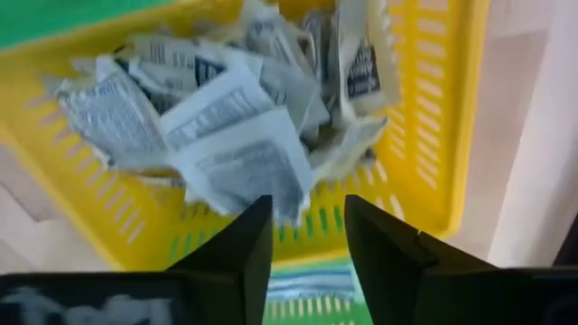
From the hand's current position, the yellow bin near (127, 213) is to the left.
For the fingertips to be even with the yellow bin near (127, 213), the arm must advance 2.4 centimetres.
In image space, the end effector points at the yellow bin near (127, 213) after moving down.
